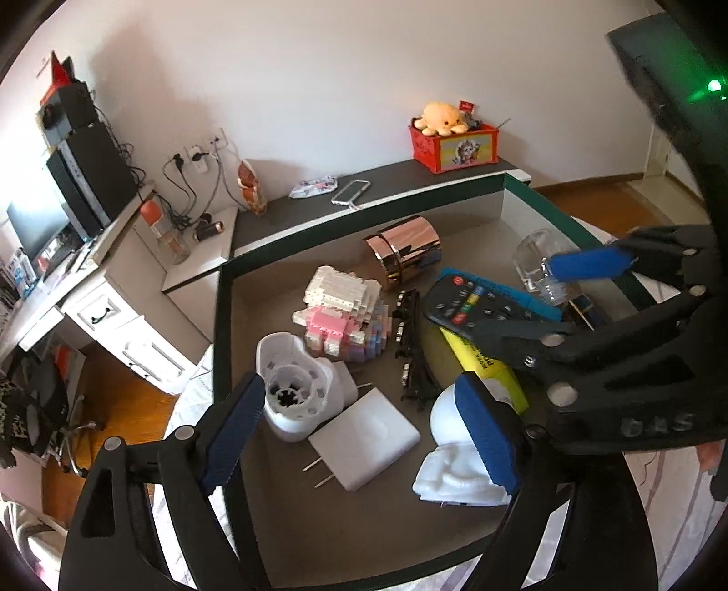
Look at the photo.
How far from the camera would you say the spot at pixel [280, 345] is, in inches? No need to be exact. 6in
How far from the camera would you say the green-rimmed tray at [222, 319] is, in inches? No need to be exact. 7in
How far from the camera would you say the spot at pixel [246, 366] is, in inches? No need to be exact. 7in
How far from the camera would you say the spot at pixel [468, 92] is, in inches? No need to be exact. 36in
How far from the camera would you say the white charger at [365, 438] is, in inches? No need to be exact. 5in
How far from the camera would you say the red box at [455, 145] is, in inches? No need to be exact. 35in
